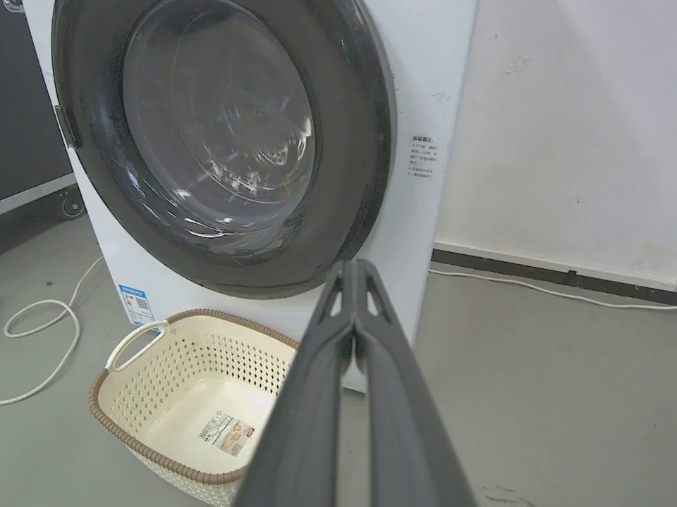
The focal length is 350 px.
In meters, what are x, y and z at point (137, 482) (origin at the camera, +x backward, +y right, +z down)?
(-0.526, -0.312, 0.356)

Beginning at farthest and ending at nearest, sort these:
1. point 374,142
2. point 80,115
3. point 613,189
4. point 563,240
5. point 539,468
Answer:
point 563,240
point 613,189
point 539,468
point 80,115
point 374,142

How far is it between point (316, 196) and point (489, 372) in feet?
1.824

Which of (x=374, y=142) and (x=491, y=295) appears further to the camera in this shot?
(x=491, y=295)

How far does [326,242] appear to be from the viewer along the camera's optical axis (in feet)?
1.445

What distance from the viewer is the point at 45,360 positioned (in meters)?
0.723

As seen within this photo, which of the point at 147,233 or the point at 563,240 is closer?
the point at 147,233

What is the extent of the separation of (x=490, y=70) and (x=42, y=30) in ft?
2.726

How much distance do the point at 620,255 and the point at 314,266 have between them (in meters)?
0.879

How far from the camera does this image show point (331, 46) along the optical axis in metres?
0.336

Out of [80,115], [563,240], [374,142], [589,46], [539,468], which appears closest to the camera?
[374,142]

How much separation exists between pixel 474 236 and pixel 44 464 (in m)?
1.049

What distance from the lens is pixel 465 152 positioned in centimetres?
87.6

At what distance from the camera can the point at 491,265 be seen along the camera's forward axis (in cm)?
100.6

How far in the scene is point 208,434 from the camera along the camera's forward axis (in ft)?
1.936

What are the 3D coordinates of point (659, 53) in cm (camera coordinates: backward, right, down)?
(-65.6, 65.9, -41.2)

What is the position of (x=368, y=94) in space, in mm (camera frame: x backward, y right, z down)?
(-338, 29, -157)

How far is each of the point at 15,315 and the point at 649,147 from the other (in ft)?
5.133

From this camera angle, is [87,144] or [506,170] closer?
[87,144]

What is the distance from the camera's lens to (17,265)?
1024 millimetres

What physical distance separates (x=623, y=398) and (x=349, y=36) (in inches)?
32.35

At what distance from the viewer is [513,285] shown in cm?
96.9

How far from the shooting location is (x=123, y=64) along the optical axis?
463mm
